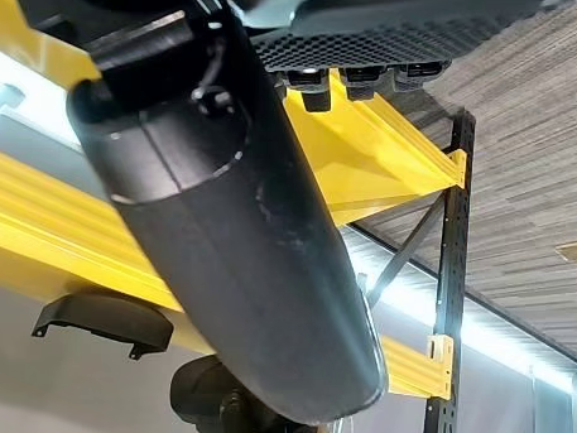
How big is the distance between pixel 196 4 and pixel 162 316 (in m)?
0.476

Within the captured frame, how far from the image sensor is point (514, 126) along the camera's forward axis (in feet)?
2.681

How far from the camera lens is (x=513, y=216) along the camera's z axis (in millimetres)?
1103

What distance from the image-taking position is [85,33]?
0.165ft

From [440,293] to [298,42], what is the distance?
0.704 meters

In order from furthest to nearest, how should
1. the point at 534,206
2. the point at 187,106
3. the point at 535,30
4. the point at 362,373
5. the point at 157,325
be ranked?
the point at 534,206 > the point at 535,30 > the point at 157,325 > the point at 362,373 > the point at 187,106

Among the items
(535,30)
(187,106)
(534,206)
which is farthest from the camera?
(534,206)

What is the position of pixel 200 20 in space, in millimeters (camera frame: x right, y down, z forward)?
(-12, -26, 51)

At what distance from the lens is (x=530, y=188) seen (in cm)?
98.1

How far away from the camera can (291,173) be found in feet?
0.206

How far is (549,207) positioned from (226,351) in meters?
1.217

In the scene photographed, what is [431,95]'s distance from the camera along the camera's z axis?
31.52 inches

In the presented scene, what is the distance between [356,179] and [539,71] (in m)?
0.410

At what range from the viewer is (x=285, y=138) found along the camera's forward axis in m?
0.062

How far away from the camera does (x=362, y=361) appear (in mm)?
89

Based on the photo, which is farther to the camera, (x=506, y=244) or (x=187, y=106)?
(x=506, y=244)

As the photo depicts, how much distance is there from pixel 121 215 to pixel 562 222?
1.314 meters

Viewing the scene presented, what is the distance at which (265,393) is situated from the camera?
0.287ft

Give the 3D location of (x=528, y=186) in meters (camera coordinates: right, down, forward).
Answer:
(0.647, -0.082, 0.974)

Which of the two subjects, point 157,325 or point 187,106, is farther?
point 157,325

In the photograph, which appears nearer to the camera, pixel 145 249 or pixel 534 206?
pixel 145 249

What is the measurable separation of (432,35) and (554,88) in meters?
0.857

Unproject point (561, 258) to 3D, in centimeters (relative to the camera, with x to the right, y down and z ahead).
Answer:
(92.9, 14.2, 122.8)
